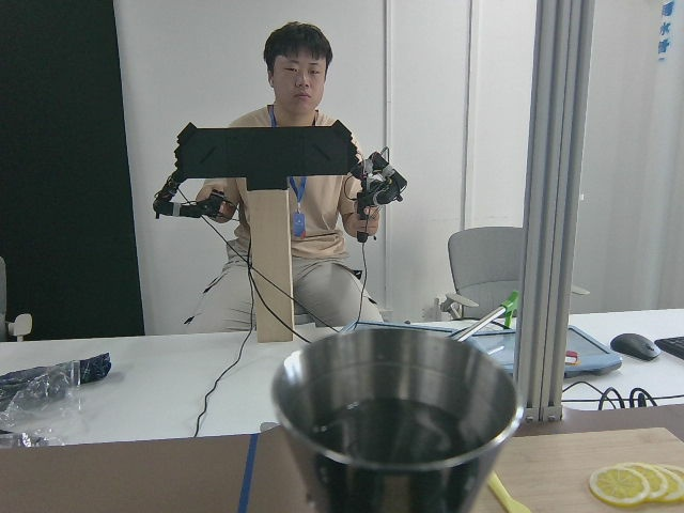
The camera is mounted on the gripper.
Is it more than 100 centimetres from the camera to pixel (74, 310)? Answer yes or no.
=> Yes
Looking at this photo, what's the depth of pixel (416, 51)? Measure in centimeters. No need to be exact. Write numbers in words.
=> Two hundred forty-seven centimetres
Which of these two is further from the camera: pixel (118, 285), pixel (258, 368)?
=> Pixel (118, 285)
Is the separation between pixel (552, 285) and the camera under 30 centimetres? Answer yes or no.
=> No
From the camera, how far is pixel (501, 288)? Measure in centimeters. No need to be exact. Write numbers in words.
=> Two hundred twenty-seven centimetres
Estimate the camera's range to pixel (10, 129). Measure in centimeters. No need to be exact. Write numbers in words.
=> Two hundred twenty-one centimetres
